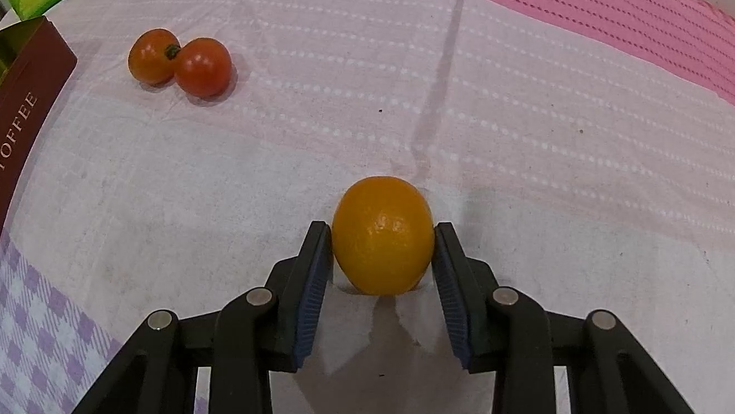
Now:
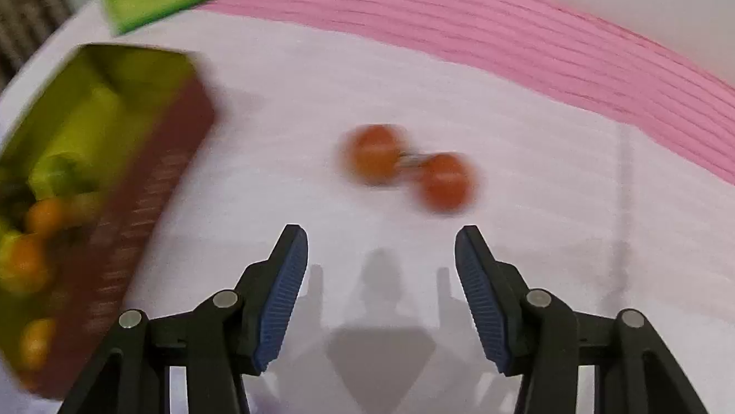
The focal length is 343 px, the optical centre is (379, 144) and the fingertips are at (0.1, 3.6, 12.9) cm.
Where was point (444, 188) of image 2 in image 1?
[191, 72]
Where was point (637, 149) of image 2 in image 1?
[471, 13]
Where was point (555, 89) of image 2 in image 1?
out of view
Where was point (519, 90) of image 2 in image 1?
out of view
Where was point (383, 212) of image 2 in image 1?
[162, 108]
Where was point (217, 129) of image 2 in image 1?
[72, 73]
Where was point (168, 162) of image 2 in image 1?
[26, 103]
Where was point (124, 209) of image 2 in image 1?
out of view
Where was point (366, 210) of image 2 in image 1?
[146, 108]
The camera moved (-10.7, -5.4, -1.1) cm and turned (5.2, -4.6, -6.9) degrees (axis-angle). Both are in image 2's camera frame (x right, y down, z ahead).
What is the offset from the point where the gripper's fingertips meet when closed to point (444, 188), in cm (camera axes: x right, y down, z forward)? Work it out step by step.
Match in image 1: (191, 72)
Lens distortion: too large to triangulate
Estimated depth ≈ 16.6 cm
Right of the camera = (x - centre x) × depth / focal length = (444 - 379) × 16.6 / 343 = 3.1 cm
Down from the camera = (y - centre y) × depth / focal length = (188 - 144) × 16.6 / 343 = 2.1 cm
Offset = (right, down, depth) - fingertips = (3.1, 2.1, 16.6) - (0.1, 3.6, 12.9) = (3.0, -1.5, 3.7) cm
Is that point where the fingertips would close? no
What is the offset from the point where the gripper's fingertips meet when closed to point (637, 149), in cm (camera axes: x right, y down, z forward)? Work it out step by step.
Match in image 1: (471, 13)
Lens distortion: too large to triangulate
Estimated depth ≈ 20.3 cm
Right of the camera ≈ 19.3 cm
Down from the camera ≈ 0.3 cm
Offset = (right, down, depth) - fingertips = (19.3, 0.3, 20.3) - (0.1, 3.6, 12.9) = (19.2, -3.3, 7.4) cm
Is that point where the fingertips would close? no
